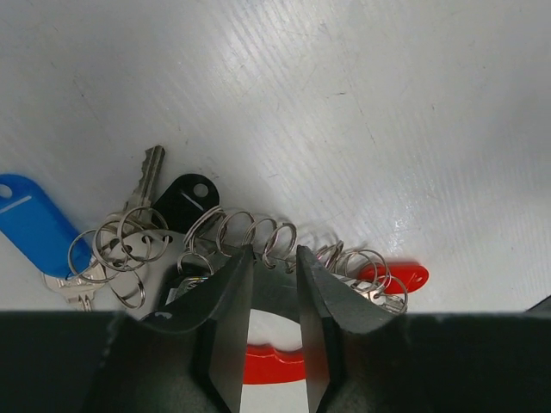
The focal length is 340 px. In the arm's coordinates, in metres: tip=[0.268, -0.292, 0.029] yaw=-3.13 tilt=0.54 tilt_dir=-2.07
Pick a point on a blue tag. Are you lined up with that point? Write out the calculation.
Blue tag: pixel (33, 223)
Where the gripper would land: (264, 233)
Offset right in the image ≈ -0.093 m
Offset up in the image ≈ 0.019 m
Image right, in the arm's axes = (cos(yaw), sin(yaw)) = (cos(-3.13), sin(-3.13)) = (-1.000, -0.012)
Image up, in the arm's axes = (-sin(yaw), cos(yaw)) = (0.012, -1.000)
Move = offset right × image right + offset up × image up = -0.093 × (-1.000, -0.012) + 0.019 × (0.012, -1.000) = (0.093, -0.018) m
Target = tip + move = (0.268, -0.292) + (0.093, -0.018) = (0.361, -0.310) m
Length of the move = √(0.093² + (-0.018)²) = 0.095 m
Lined up (within 0.02 m)? 0.095 ≥ 0.02, so no
